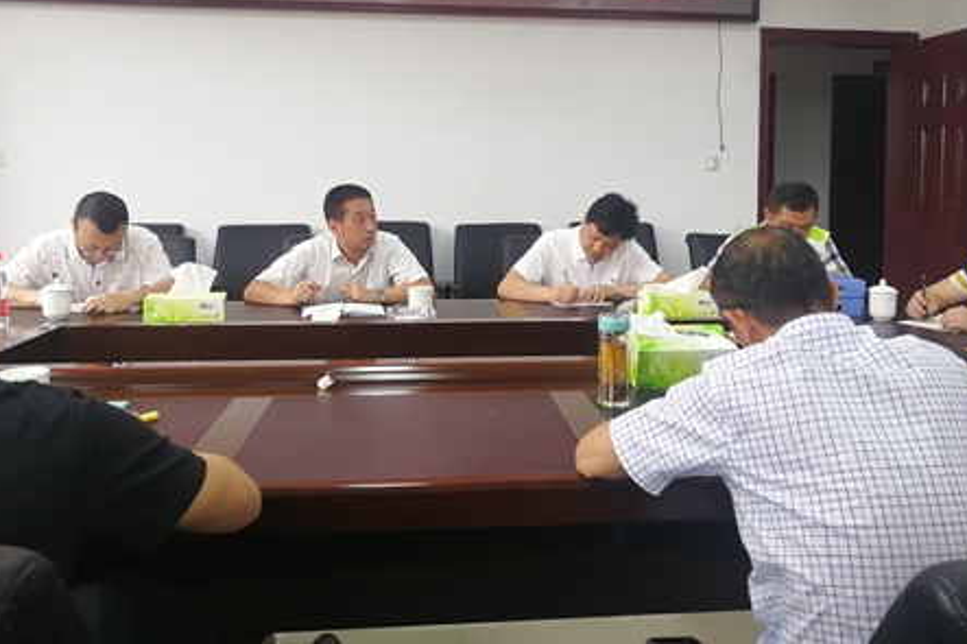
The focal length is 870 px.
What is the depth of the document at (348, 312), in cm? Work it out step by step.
Endpoints: (301, 314), (385, 310)
True size ≈ 26.2 cm
Size in pixels = √((385 - 301)² + (314 - 310)²) = 84 px
Depth = focal length × true size / size in pixels = 870 × 26.2 / 84 = 271.4 cm
